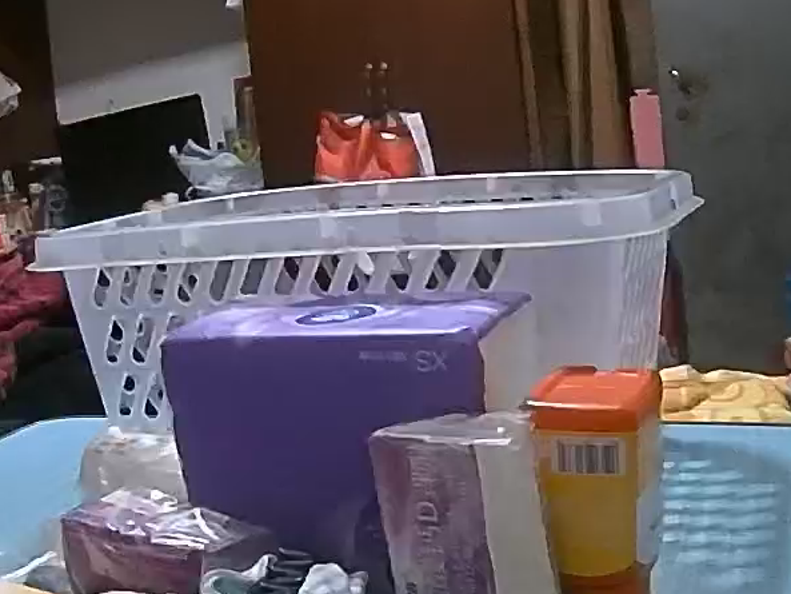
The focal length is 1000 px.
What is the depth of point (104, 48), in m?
3.180
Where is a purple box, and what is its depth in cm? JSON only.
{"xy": [320, 401], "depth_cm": 31.0}
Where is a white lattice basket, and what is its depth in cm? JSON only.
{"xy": [387, 274], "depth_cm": 35.7}
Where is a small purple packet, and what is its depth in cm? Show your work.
Position in the image: (460, 534)
Endpoints: (389, 549), (543, 521)
Size in the image = √((543 - 389)² + (549 - 521)²) = 157 px
Physical size ≈ 4.5 cm
Depth = focal length × physical size / size in the image = 1000 × 4.5 / 157 = 28.7 cm
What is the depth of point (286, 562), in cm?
28.8
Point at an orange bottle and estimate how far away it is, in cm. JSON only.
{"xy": [596, 474], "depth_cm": 27.2}
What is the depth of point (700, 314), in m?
2.763
